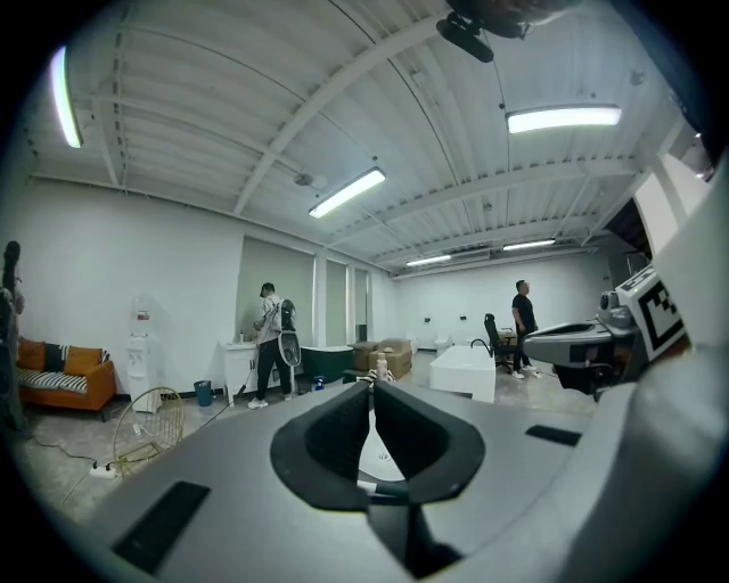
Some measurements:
Estimate the distance that separates the surface at <349, 292> and the surface at <306, 323>. Use a full sentence.
A string stretched from the surface at <349, 292> to the surface at <306, 323> would measure 1.37 metres.
Could you estimate how far the surface at <349, 292> is from the camera? Use a full sentence.
The depth of the surface at <349, 292> is 4.26 metres.
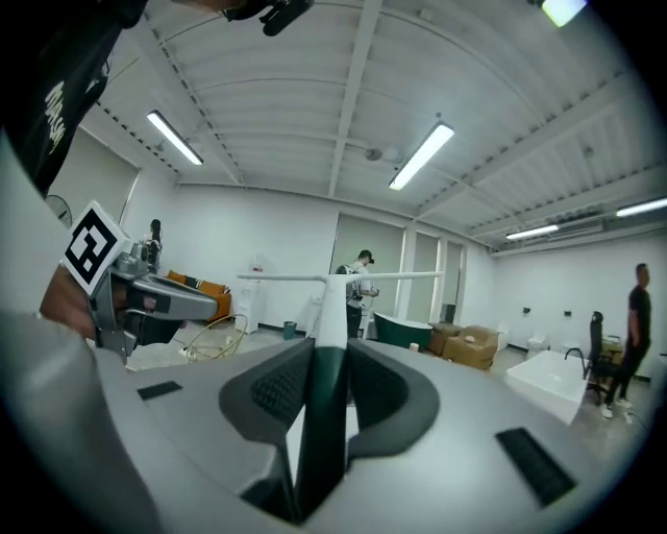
Estimate the distance that separates the surface at <299, 118> and the surface at <403, 198>. Use a full sentence.
A string stretched from the surface at <299, 118> to the surface at <403, 198> would measure 2.25 metres.
Could you estimate how far the surface at <216, 331> is from the camera? Use a full sentence.
The depth of the surface at <216, 331> is 1.97 metres.
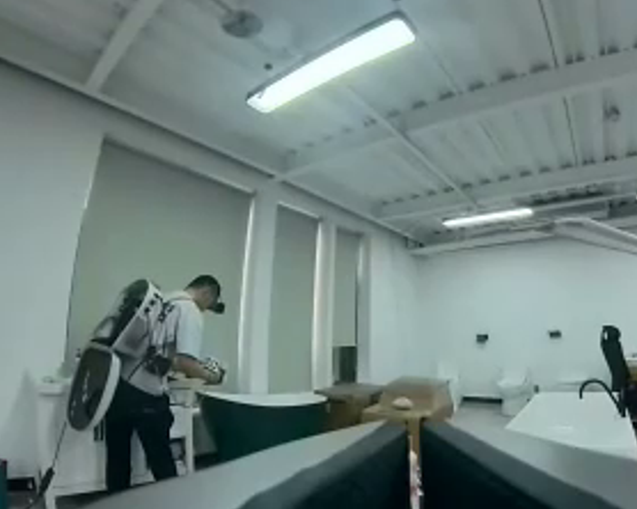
Estimate the distance that separates the surface at <557, 338> and the surface at <631, 429>. Use a full sentence.
A string stretched from the surface at <557, 338> to the surface at <631, 429> would measure 2.98 metres.
Could you estimate how far the surface at <195, 127> is from the camera? Use a full sentence.
The depth of the surface at <195, 127> is 2.81 metres.
